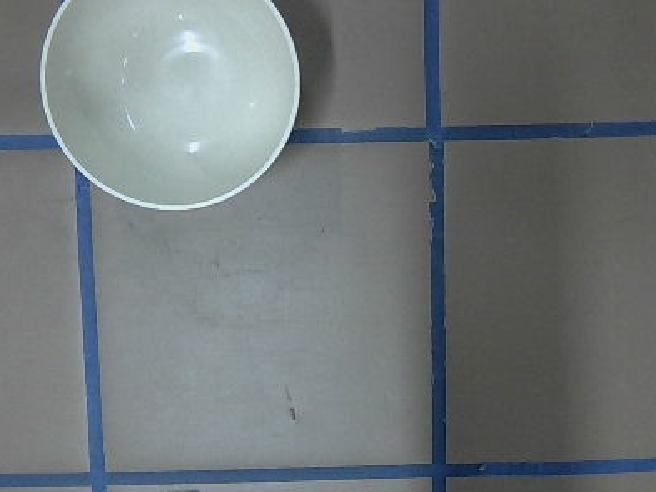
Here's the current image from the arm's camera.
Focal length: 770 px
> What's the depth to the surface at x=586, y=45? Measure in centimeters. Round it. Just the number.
50
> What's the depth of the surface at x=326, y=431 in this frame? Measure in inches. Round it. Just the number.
22
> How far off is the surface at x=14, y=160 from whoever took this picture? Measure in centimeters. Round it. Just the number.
53
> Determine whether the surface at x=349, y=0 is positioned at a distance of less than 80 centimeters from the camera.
yes
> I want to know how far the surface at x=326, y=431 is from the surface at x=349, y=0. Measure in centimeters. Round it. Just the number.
29
